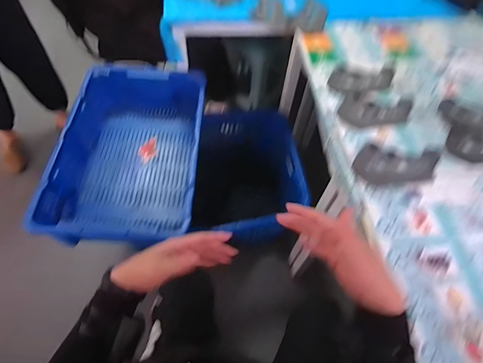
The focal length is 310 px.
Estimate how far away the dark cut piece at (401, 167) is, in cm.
71.0
